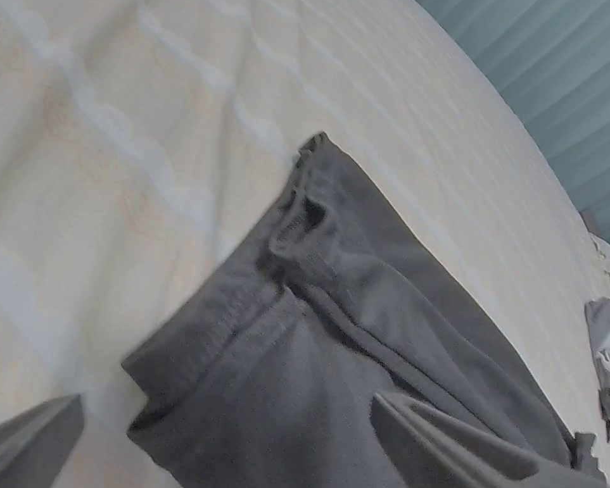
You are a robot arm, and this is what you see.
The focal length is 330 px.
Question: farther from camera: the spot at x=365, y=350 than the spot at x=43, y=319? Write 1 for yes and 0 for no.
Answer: 1

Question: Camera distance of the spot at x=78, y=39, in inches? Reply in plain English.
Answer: 5 inches, roughly.

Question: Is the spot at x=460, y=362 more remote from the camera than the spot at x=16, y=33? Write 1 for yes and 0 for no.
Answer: 1

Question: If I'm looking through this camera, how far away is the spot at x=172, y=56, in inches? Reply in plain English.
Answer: 6 inches or so.

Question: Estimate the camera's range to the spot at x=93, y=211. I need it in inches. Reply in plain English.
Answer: Maybe 4 inches.

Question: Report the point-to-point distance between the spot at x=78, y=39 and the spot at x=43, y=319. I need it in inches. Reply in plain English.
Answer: Looks like 6 inches.

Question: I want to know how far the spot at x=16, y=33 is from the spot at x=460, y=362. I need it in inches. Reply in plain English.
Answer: Straight line: 12 inches.

